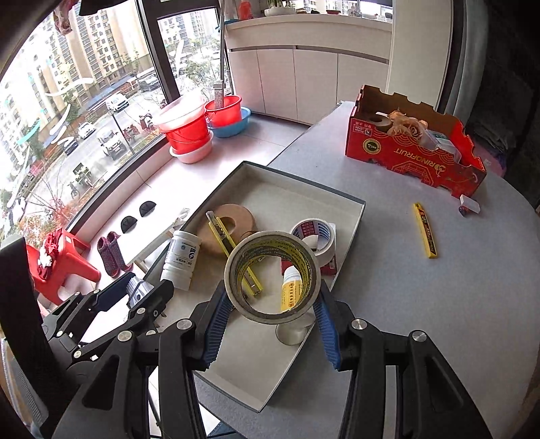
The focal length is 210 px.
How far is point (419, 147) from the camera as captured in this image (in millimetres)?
272

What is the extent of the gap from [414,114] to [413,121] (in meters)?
0.092

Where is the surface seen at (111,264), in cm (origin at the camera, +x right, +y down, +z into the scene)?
(-86.2, 18.0, 86.4)

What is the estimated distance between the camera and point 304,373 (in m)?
0.190

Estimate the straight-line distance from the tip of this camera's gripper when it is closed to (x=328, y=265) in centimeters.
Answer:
13.1

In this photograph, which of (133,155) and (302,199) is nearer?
(302,199)

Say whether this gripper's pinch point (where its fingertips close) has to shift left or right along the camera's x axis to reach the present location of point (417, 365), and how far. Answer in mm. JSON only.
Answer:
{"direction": "right", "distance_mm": 50}

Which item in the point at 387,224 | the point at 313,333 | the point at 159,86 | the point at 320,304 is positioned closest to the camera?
the point at 320,304

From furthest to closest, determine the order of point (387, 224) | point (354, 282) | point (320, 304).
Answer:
point (387, 224) → point (354, 282) → point (320, 304)

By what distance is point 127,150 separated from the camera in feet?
3.800

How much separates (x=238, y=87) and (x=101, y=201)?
52.48 inches

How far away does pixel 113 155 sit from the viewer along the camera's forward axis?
3.562 ft

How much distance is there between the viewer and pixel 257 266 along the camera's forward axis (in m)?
0.261

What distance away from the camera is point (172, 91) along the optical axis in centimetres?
110.2

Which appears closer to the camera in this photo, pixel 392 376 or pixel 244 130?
pixel 392 376

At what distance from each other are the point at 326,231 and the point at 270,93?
4.691 ft

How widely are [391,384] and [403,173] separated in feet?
1.169

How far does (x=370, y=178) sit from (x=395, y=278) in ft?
0.614

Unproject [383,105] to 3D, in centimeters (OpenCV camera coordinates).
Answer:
(29.3, -33.0, 41.9)

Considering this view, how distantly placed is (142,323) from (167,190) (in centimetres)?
126.3

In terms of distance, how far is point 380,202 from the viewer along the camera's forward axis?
1.004 feet

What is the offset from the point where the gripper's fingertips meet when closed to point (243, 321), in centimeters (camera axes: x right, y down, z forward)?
(-3.5, 6.9, 9.6)

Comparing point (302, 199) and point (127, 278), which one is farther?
point (302, 199)

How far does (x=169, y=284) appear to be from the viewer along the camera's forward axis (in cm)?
16.2

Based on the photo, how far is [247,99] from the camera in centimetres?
142.8

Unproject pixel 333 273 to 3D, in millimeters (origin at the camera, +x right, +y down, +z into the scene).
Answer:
(75, 52, 243)

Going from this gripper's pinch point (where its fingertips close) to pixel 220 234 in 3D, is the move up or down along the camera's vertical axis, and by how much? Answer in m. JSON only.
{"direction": "up", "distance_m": 0.032}
